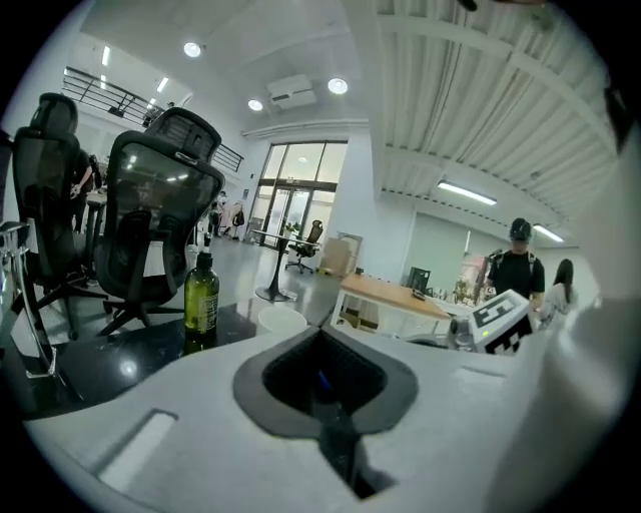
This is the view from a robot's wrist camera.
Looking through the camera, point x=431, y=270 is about three hundred seventy-two centimetres away.
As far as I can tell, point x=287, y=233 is one hundred ninety-eight centimetres from the camera.
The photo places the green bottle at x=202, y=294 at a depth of twenty centimetres.
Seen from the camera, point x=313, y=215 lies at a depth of four hundred eighty-three centimetres.
